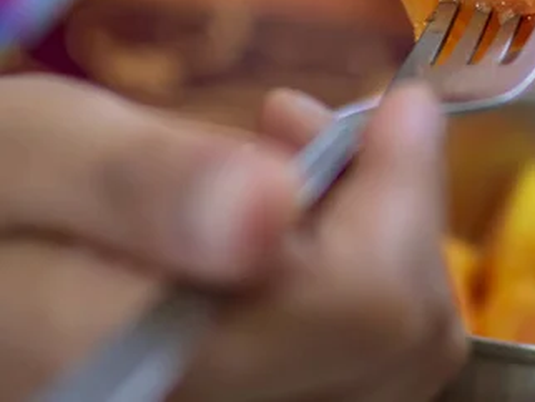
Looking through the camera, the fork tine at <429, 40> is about 10.5 in away.
